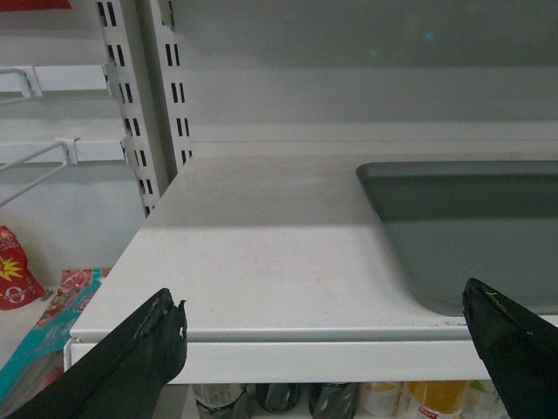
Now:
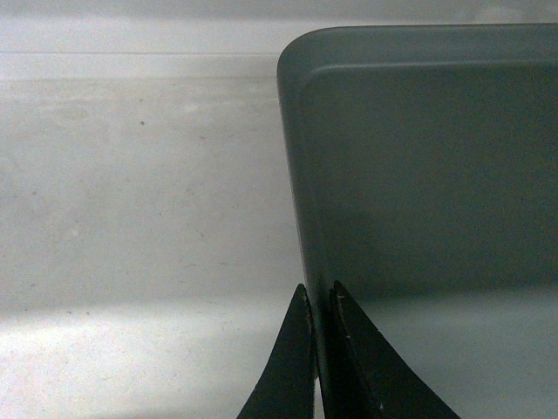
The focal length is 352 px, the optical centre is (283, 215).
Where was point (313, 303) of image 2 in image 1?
on the gripper
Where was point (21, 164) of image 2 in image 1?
[231, 184]
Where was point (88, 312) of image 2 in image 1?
[283, 227]
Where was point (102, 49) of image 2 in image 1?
[265, 138]
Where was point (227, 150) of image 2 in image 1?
[336, 180]
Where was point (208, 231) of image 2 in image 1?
[334, 205]
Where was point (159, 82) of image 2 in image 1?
[292, 155]
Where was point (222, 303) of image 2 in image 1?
[347, 226]
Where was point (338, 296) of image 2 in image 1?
on the gripper
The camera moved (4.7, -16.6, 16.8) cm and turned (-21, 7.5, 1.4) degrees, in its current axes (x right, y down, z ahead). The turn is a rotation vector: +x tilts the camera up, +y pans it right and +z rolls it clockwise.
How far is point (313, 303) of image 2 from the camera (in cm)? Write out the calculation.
Match in image 1: it moves with the camera, so can't triangulate
Depth ≈ 9.3 cm
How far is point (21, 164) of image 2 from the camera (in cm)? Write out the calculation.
Match in image 1: (231, 184)
Lens distortion: small
With the camera's turn undone = (231, 184) rotated by (21, -7.5, -1.4) degrees = (171, 42)
Parallax in x = 171 - 21 = 150 px
Pixels from centre = 171 - 283 = -112 px
Depth = (focal length * move right - pixels from centre * move ahead) / parallax = (352 * 4.7 - (-112) * 16.8) / 150 = (1654.4 - (-1881.6)) / 150 = 3536 / 150 = 23.6 cm
